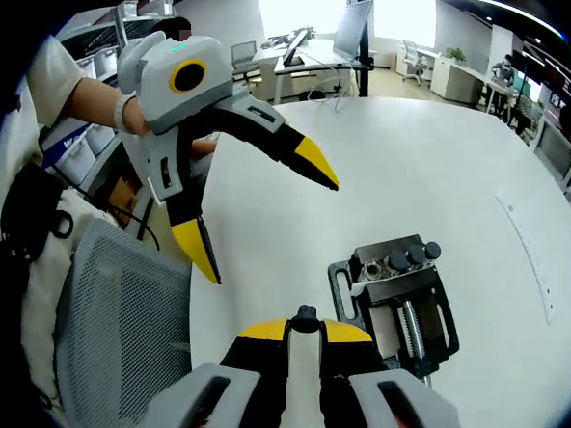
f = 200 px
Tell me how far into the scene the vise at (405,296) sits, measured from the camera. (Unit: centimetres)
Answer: 16 cm
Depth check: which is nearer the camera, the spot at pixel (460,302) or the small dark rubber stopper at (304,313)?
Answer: the small dark rubber stopper at (304,313)
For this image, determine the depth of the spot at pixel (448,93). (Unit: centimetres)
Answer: 208 cm
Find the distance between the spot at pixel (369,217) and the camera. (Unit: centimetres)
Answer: 27 cm
